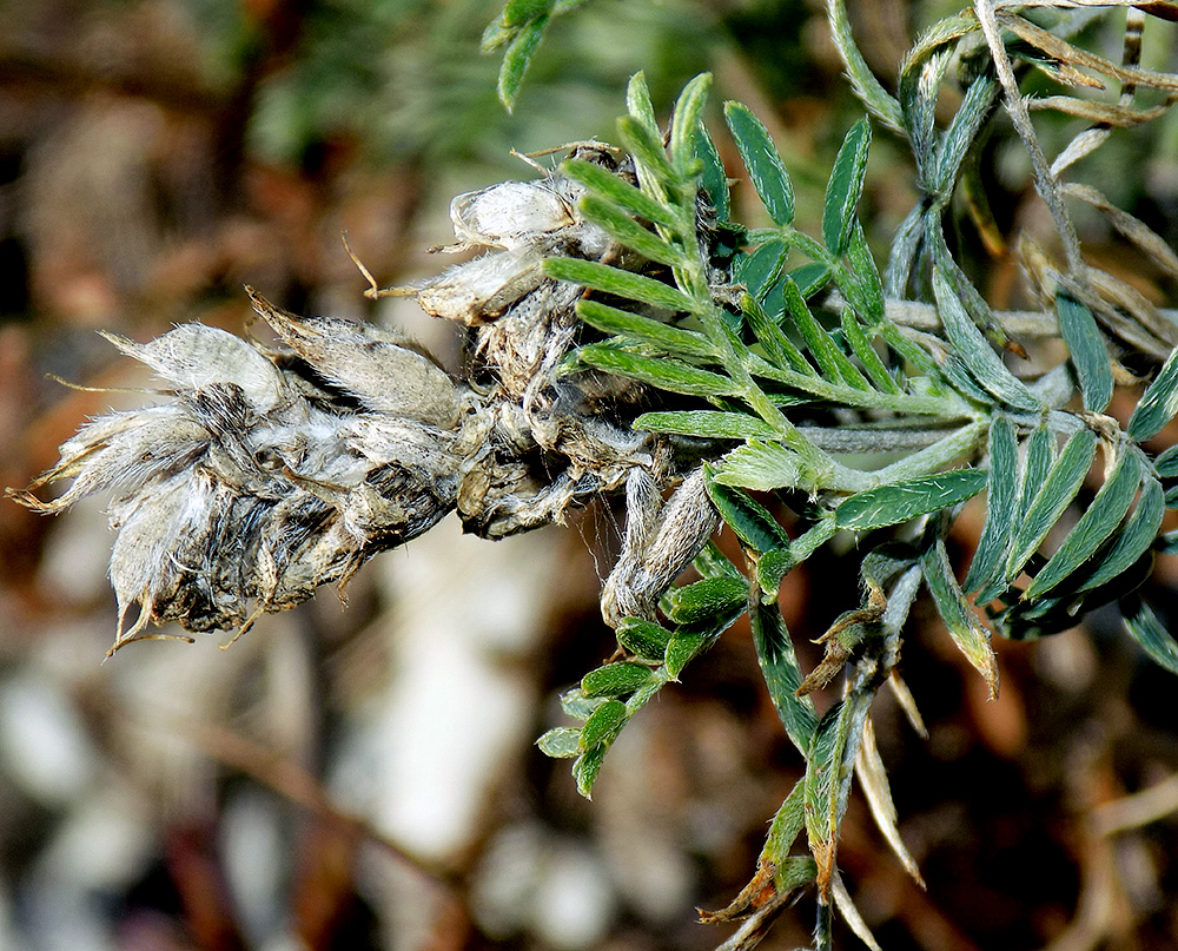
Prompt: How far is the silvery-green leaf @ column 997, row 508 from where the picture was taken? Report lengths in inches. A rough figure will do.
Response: 3 in

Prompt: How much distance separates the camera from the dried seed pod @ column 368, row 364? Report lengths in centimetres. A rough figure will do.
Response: 8 cm

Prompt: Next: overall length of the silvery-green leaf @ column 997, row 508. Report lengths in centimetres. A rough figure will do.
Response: 1 cm

